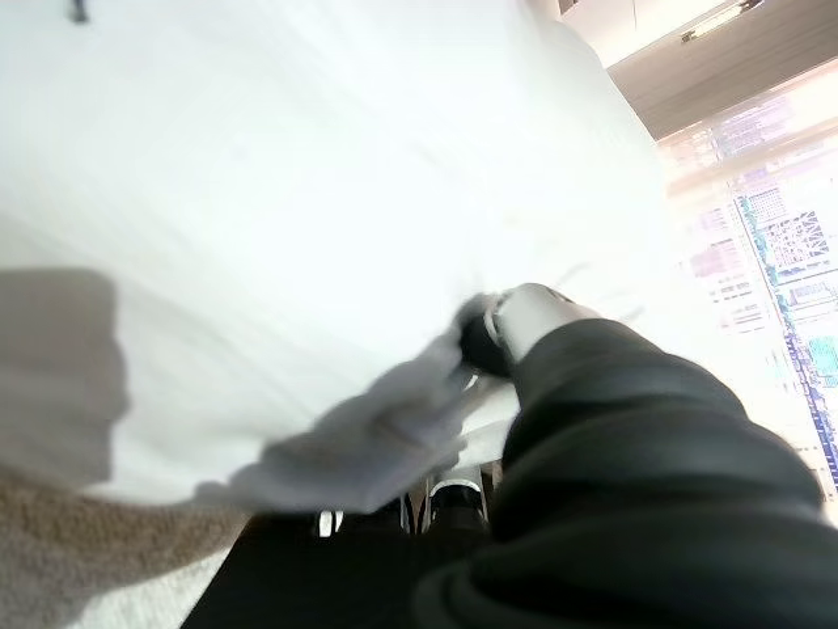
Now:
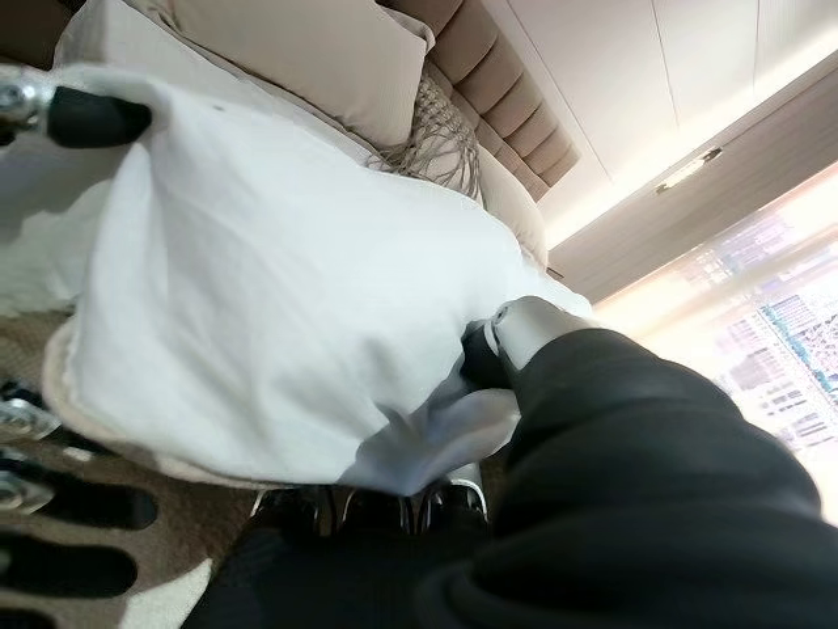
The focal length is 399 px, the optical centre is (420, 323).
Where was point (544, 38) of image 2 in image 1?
out of view
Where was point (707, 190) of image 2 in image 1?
[730, 54]
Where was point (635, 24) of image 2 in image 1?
out of view
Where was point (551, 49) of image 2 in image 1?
out of view
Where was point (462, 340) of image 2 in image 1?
moved
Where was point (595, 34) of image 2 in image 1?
out of view
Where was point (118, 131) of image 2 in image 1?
out of view
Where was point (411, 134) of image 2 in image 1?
out of view
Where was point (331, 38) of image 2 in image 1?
out of view
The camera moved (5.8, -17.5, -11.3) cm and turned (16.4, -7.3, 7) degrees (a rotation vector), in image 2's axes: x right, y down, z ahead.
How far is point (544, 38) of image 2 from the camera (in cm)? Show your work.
In image 1: out of view, so can't triangulate
Estimated depth ~ 140.6 cm
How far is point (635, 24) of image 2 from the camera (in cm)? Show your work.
In image 1: out of view, so can't triangulate
Estimated depth ~ 141.4 cm
